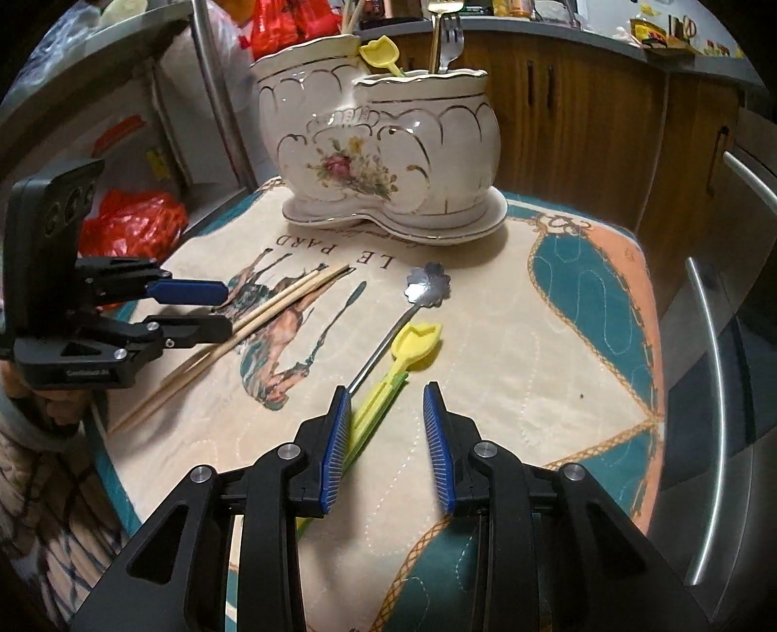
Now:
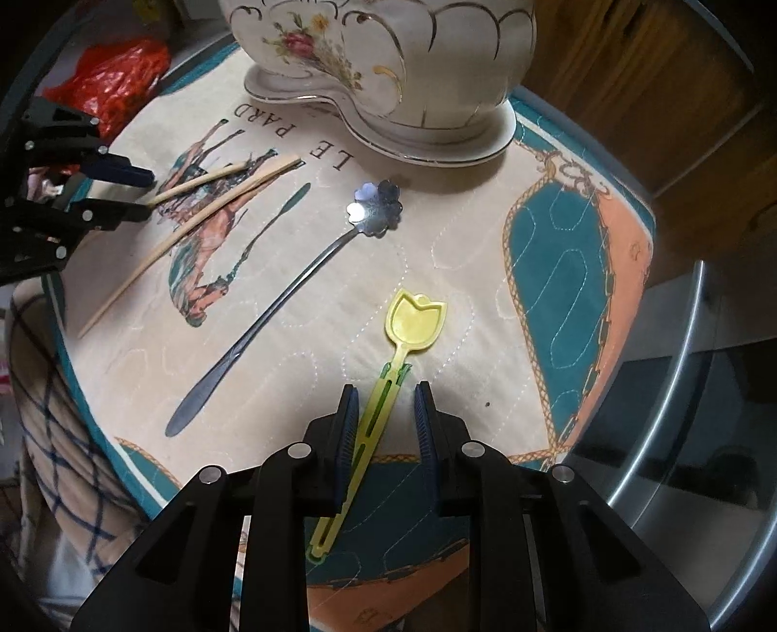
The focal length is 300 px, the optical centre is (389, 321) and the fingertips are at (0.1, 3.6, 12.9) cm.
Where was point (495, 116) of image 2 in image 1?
[489, 199]
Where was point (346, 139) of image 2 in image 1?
[383, 246]
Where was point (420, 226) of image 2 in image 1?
[467, 291]
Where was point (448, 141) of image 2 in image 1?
[465, 223]
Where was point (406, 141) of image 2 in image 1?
[436, 229]
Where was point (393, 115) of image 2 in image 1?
[423, 208]
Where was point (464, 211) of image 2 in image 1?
[495, 272]
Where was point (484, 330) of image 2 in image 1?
[549, 345]
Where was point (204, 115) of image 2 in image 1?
[247, 247]
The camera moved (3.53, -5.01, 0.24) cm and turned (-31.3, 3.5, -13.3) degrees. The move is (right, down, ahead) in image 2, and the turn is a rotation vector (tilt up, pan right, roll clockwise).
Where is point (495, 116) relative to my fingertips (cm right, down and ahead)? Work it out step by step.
In image 1: (489, 199)
Lens distortion: too large to triangulate
Depth ~ 13.2 cm
Right of the camera ~ 6.0 cm
Down from the camera ~ -11.5 cm
Offset = (right, down, depth) - fingertips = (6.0, -11.5, 13.2) - (0.1, 3.6, 12.9) = (5.9, -15.1, 0.3) cm
Is that point where the fingertips would close? no
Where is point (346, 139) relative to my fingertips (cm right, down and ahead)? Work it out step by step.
In image 1: (383, 246)
Lens distortion: too large to triangulate
Depth ~ 15.4 cm
Right of the camera ~ -2.6 cm
Down from the camera ~ -10.9 cm
Offset = (right, down, depth) - fingertips = (-2.6, -10.9, 15.4) - (0.1, 3.6, 12.9) = (-2.7, -14.5, 2.5) cm
Is that point where the fingertips would close? no
